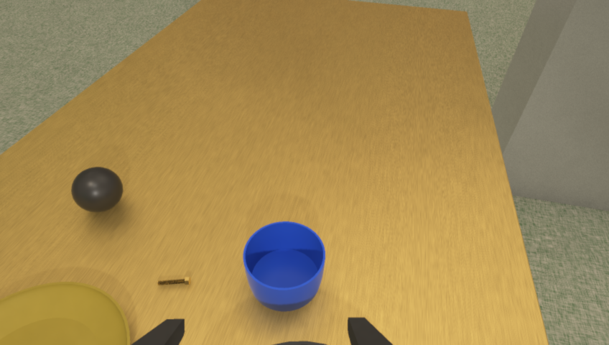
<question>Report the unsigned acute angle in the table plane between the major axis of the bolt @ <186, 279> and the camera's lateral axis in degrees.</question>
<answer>5 degrees.</answer>
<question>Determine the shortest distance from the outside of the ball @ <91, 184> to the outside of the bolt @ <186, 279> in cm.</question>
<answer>12.5 cm.</answer>
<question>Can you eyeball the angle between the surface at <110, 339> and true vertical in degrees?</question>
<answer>70 degrees.</answer>
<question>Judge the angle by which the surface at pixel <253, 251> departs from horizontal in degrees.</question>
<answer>87 degrees.</answer>
